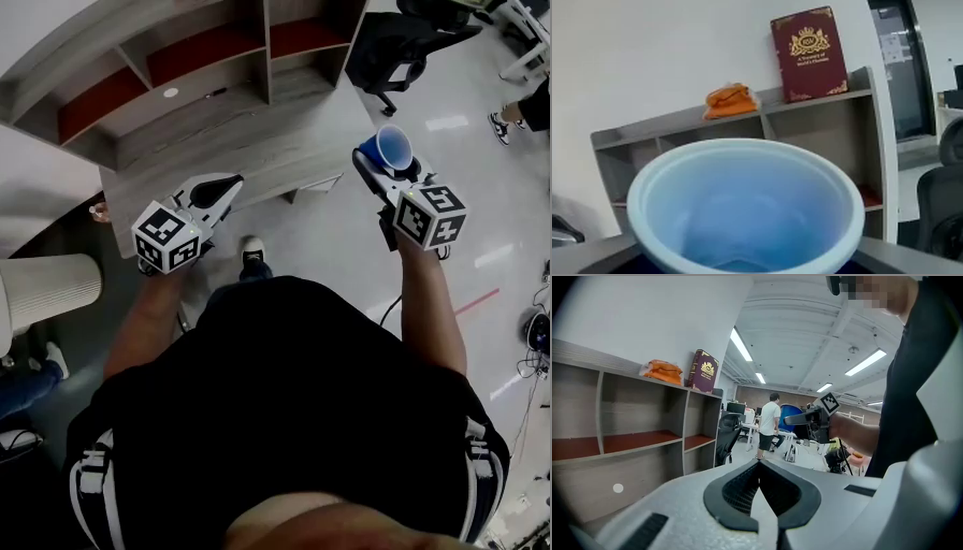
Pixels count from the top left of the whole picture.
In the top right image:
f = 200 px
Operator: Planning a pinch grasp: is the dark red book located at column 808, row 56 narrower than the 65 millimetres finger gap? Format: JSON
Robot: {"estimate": false}
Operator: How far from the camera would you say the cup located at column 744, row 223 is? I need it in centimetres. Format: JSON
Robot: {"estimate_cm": 9.9}
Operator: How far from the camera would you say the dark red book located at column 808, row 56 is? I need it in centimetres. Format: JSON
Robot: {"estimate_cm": 47.7}
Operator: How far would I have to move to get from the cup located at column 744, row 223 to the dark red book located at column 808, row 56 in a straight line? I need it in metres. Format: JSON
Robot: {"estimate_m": 0.470}
